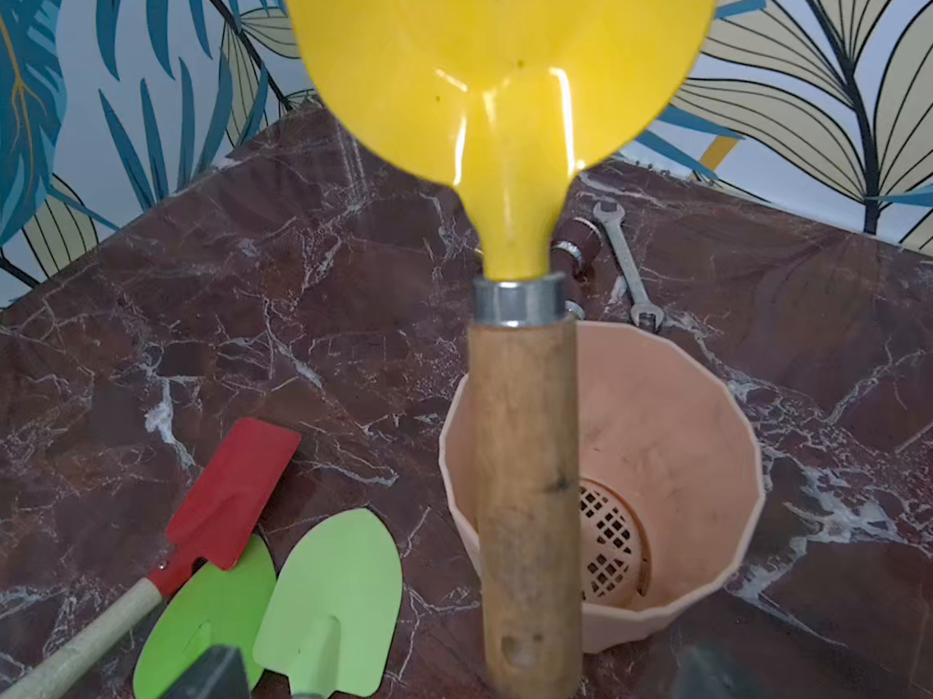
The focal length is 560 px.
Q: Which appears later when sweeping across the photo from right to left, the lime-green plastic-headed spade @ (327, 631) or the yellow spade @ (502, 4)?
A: The lime-green plastic-headed spade
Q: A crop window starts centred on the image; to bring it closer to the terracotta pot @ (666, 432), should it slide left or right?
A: Right
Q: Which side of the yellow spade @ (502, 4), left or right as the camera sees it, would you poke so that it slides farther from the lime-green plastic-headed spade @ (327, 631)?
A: Left
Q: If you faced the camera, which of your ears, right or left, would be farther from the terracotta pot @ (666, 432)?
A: Right
